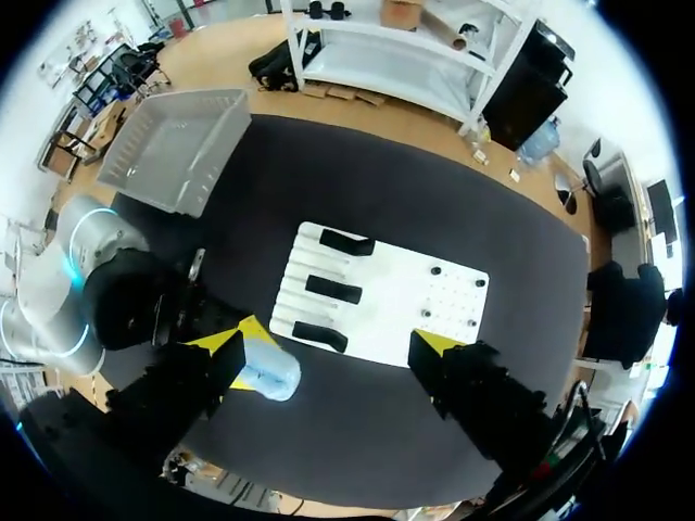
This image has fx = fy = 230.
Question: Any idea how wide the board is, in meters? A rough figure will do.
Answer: 0.16 m.

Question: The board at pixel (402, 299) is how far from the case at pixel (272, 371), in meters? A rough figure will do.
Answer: 0.21 m.

